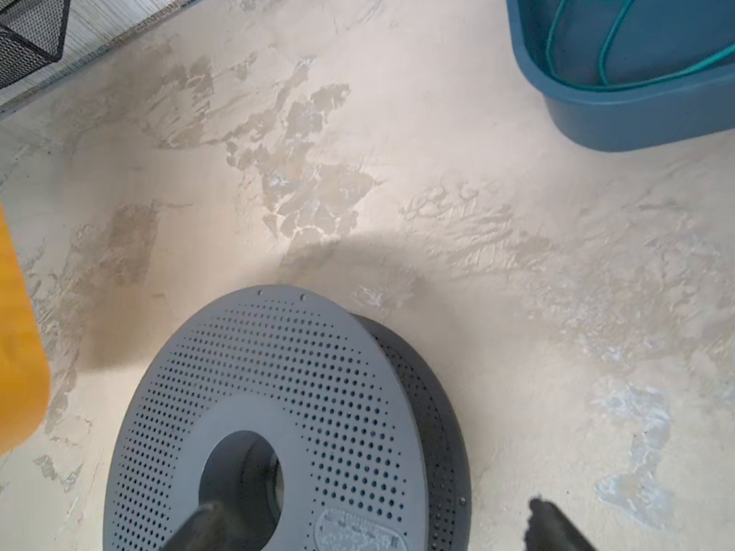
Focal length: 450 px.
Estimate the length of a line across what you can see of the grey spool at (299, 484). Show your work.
Real size ≈ 20.6 cm
Edges: (108, 484), (468, 484)
Size in pixels = 468 − 108 = 360 px
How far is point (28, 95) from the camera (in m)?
0.64
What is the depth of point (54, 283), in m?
0.48
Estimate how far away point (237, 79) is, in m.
0.42
